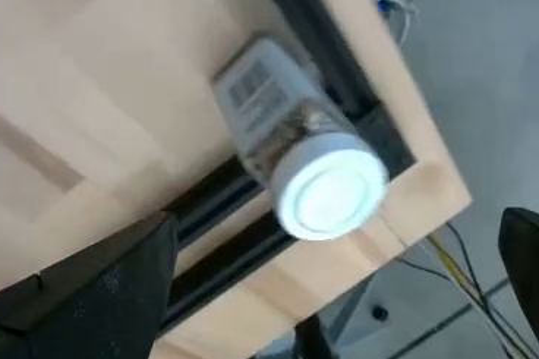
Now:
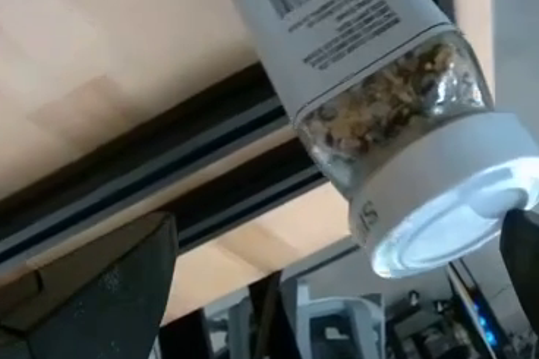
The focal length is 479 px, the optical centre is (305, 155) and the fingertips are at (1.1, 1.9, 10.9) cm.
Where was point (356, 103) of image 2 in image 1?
[268, 144]
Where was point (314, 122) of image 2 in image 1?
[250, 159]
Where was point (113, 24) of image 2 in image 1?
[157, 129]
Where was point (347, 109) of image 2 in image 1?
[264, 148]
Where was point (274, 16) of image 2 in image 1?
[234, 110]
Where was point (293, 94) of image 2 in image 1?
[243, 148]
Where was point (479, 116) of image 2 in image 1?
[323, 134]
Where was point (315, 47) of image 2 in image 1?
[251, 121]
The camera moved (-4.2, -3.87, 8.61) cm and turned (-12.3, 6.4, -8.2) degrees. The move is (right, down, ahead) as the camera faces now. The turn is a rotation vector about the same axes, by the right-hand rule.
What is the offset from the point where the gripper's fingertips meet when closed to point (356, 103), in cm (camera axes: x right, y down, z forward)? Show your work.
Same point in image 1: (268, 144)
Lens distortion: small
Without the rotation = (268, 144) rotated by (12.3, -6.4, 8.2) degrees = (221, 29)
Parallax in x = 221 - 356 = -135 px
Pixels from centre = 221 - 305 = -84 px
Depth = (focal length × move right - pixels from centre × move ahead) / parallax = (479 × (-4.2) - (-84) × 8.61) / (-135) = (-2011.8 - (-723.24)) / (-135) = -1288.56 / (-135) = 9.5 cm
Right of the camera = (x - centre x) × depth / focal length = (356 - 305) × 9.5 / 479 = 1.0 cm
Down from the camera = (y - centre y) × depth / focal length = (103 - 155) × 9.5 / 479 = -1.0 cm
Offset = (right, down, depth) - fingertips = (1.0, -1.0, 9.5) - (1.1, 1.9, 10.9) = (-0.1, -2.9, -1.4) cm
Would the fingertips close on that exact spot? no
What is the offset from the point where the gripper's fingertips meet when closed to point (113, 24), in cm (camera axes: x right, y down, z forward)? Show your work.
Same point in image 1: (157, 129)
Lens distortion: small
Without the rotation = (157, 129) rotated by (12.3, -6.4, 8.2) degrees = (102, -7)
Parallax in y = -7 - 24 = -31 px
Pixels from centre = -7 - 155 = -162 px
Depth = (focal length × move down - pixels from centre × move ahead) / parallax = (479 × (-3.87) - (-162) × 8.61) / (-31) = (-1853.73 - (-1394.82)) / (-31) = -458.91 / (-31) = 14.8 cm
Right of the camera = (x - centre x) × depth / focal length = (113 - 305) × 14.8 / 479 = -5.9 cm
Down from the camera = (y - centre y) × depth / focal length = (24 - 155) × 14.8 / 479 = -4.0 cm
Offset = (right, down, depth) - fingertips = (-5.9, -4.0, 14.8) - (1.1, 1.9, 10.9) = (-7.0, -5.9, 3.9) cm
Would the fingertips close on that exact spot? no
